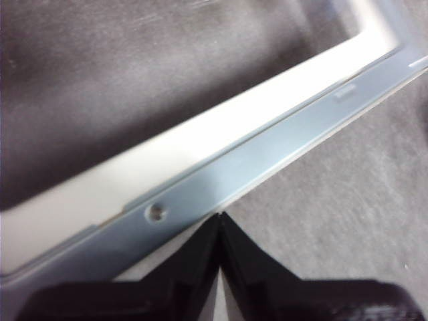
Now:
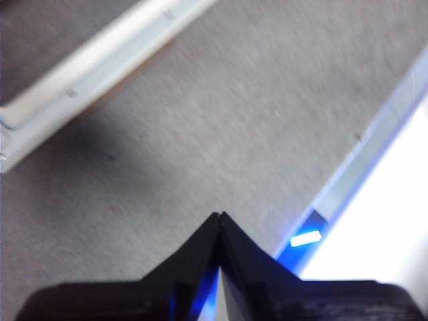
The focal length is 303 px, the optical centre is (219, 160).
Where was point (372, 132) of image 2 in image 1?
out of view
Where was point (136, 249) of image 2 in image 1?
out of view
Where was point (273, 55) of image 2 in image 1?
[413, 177]
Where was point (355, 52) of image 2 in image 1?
out of view
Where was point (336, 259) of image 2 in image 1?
out of view
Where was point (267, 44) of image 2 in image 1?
[408, 158]
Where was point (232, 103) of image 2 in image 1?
[356, 237]
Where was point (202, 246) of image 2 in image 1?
on the gripper
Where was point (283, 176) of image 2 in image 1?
out of view
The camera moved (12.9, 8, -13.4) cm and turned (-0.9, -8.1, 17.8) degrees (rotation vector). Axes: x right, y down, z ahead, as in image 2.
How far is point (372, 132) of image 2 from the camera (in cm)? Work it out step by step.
Match in image 1: out of view, so can't triangulate
Estimated depth ≈ 36.9 cm
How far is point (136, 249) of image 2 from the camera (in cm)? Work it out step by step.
Match in image 1: out of view, so can't triangulate
Estimated depth ≈ 28.5 cm
